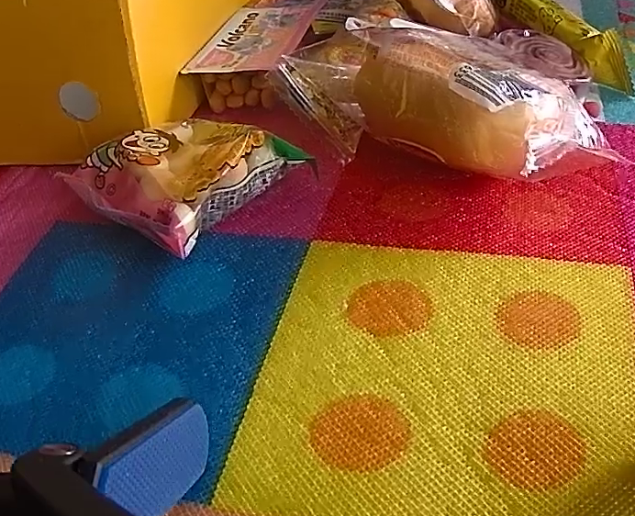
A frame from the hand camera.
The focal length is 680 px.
**Question:** closer one? the yellow bar at (560, 17) / the play mat at (468, 343)
Format: JSON
**Answer:** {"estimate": "play mat"}

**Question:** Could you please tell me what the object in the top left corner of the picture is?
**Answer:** A yellow box

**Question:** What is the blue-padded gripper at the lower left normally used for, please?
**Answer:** Grasping and picking up objects

**Question:** How far is the pink candy bag at (183, 173) from where the picture was taken? Answer in centimetres. Format: JSON
**Answer:** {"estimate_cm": 22.0}

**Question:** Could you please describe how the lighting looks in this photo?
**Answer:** The scene is brightly lit, with shiny reflections on the clear plastic wrapping.

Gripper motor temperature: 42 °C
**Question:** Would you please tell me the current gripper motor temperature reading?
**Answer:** 42 °C

**Question:** Which is more close to camera, point (497, 252) or point (573, 342)? Format: JSON
**Answer:** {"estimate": "point (573, 342)"}

